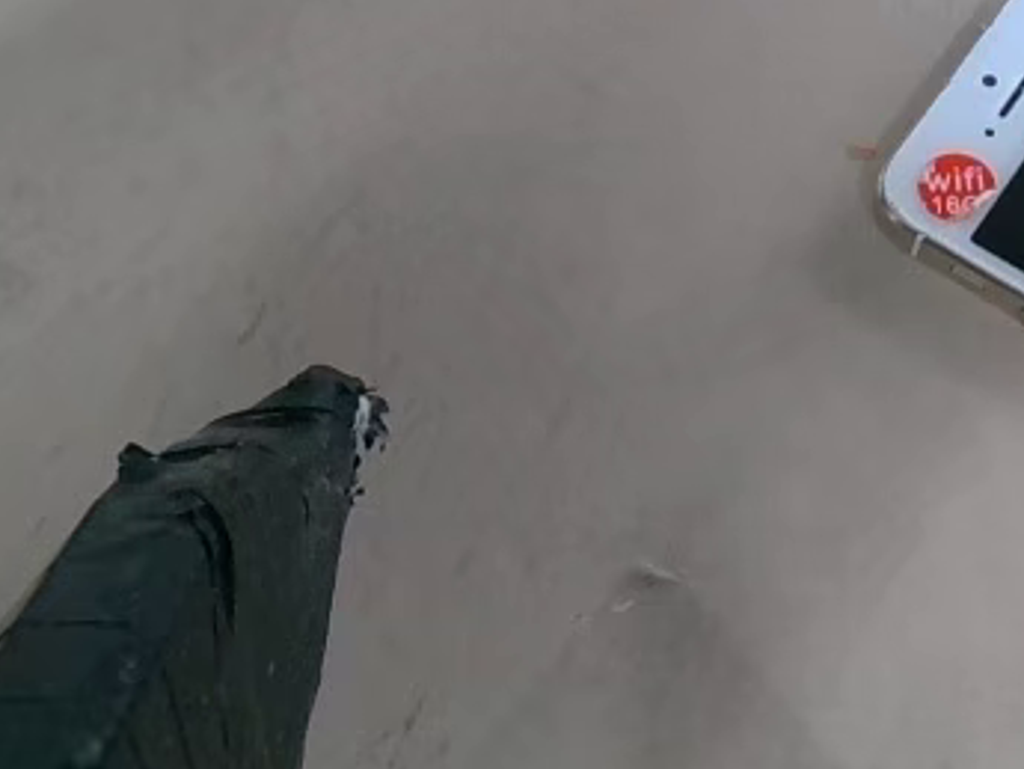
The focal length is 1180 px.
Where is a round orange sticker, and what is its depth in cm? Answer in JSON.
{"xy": [954, 185], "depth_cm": 16.5}
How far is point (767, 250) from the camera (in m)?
0.166
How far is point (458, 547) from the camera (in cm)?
15.1
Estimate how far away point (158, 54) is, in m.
0.185
